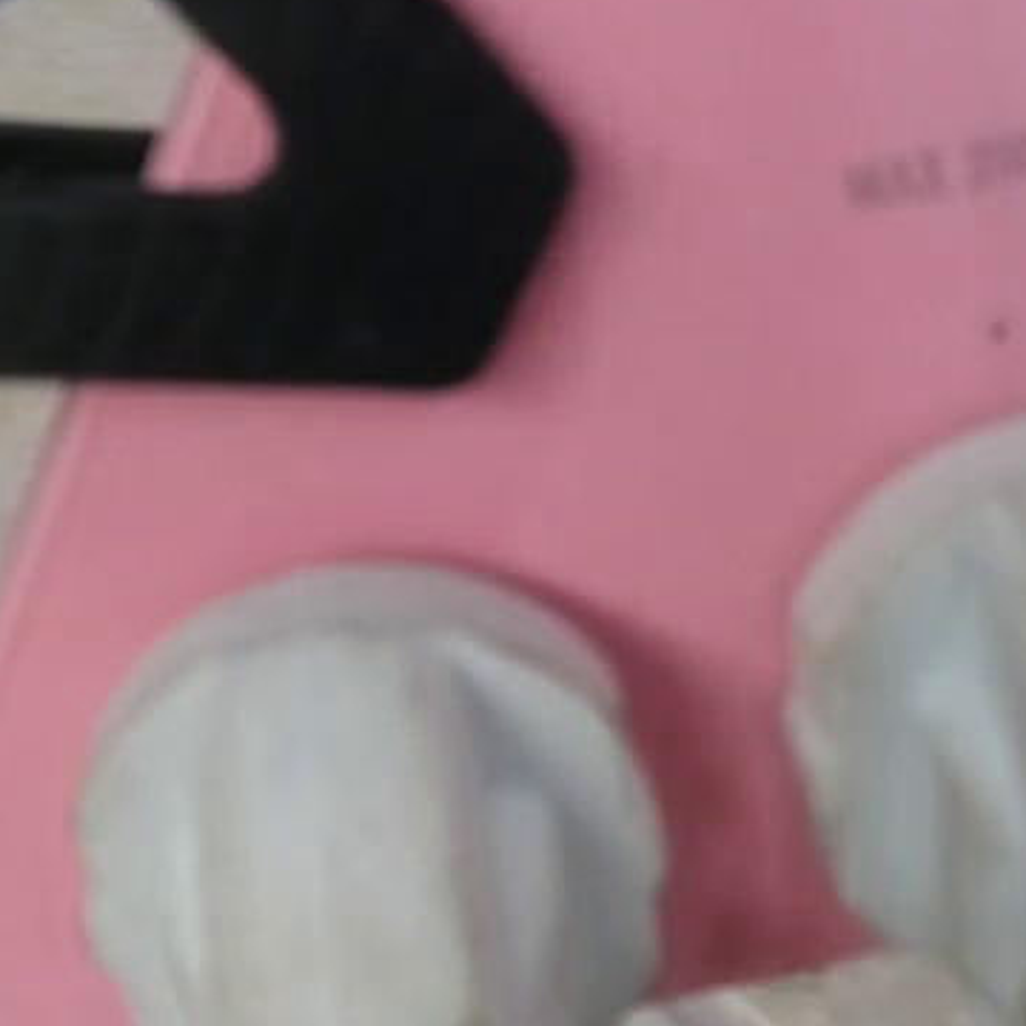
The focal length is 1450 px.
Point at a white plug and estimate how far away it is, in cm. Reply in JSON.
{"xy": [374, 836], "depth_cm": 7.1}
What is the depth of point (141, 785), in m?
0.08
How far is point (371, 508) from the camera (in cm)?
8.3
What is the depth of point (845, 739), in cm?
7.9
